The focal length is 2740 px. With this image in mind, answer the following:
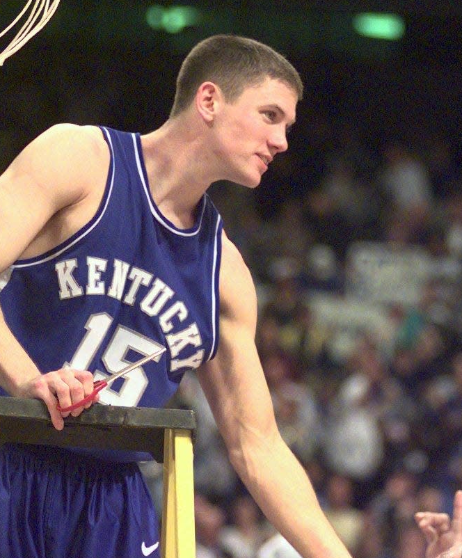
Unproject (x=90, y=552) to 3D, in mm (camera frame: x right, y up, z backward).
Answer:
(-357, -696, -6974)

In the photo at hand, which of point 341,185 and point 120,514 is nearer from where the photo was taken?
point 120,514

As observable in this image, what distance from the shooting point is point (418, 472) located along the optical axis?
2168 centimetres

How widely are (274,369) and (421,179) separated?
23.3ft

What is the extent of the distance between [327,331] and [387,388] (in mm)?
1935

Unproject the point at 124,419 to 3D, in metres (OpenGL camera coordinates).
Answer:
(-0.23, -0.31, -5.98)

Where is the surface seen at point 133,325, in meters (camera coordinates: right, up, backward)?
(-0.25, -0.12, -7.07)

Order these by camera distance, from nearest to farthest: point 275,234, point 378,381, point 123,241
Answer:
point 123,241, point 378,381, point 275,234

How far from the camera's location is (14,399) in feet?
19.2

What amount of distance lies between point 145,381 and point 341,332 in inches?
712

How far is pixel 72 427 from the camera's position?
627 centimetres

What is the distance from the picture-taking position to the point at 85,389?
583 cm

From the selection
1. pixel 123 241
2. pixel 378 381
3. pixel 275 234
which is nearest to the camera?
pixel 123 241

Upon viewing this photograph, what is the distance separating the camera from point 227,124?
7.13 meters

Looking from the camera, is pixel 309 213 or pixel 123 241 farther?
pixel 309 213

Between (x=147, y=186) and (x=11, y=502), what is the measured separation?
0.92 metres

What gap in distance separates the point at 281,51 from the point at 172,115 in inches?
934

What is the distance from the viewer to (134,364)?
257 inches

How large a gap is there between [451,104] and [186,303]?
24.8 metres

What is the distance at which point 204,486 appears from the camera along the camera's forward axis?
21.0m

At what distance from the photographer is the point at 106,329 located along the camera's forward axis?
7.01 meters

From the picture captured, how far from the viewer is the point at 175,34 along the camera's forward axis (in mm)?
30406

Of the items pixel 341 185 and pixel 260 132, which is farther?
pixel 341 185
